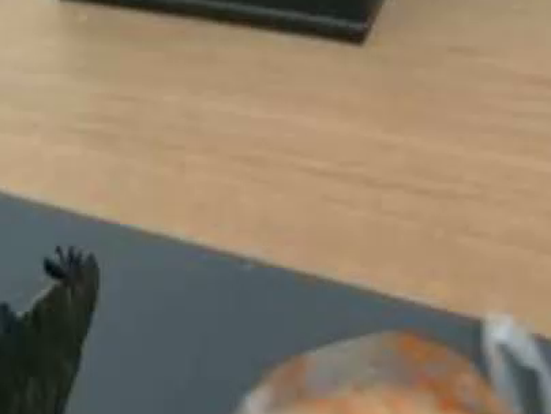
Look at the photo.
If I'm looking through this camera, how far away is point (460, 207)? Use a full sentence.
Measured from the camera, point (460, 207) is 0.254 m away.

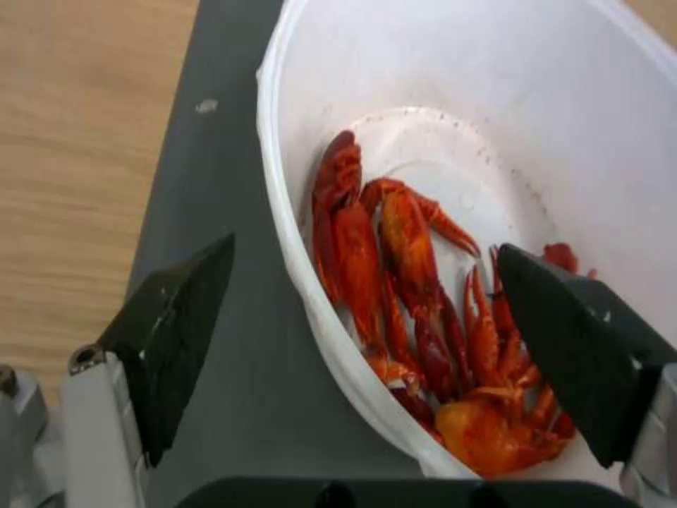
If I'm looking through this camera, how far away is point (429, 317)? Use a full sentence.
Measured from the camera, point (429, 317) is 0.193 m away.

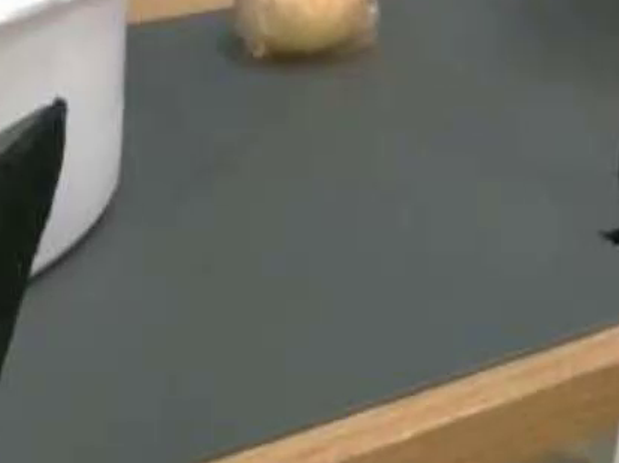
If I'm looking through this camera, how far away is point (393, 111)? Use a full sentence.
Measured from the camera, point (393, 111) is 0.434 m away.

